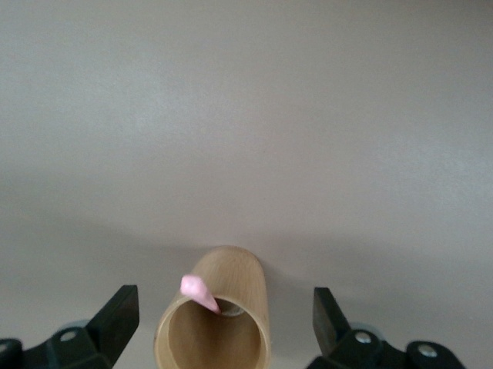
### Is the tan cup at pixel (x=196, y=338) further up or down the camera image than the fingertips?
Down.

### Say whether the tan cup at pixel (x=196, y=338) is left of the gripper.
Yes.

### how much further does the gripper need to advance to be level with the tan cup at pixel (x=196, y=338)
0.077m.

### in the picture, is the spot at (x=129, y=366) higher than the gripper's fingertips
No.

